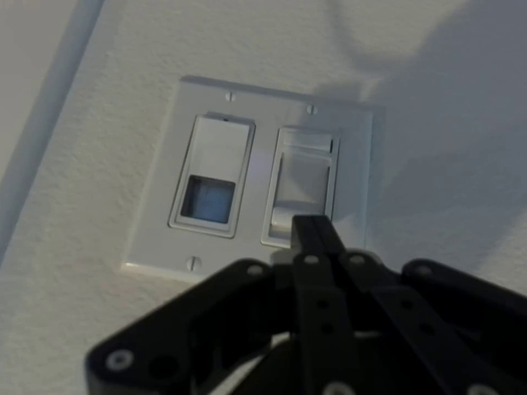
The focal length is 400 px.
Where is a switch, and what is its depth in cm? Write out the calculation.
Location: (302, 180)
Edges: (270, 184), (332, 194)
Size in pixels = √((332 - 270)² + (194 - 184)²) = 63 px
Real size ≈ 3.2 cm
Depth = focal length · real size / size in pixels = 400 · 3.2 / 63 = 20.3 cm
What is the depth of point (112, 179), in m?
0.211
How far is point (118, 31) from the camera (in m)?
0.247
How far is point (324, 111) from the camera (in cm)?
22.4
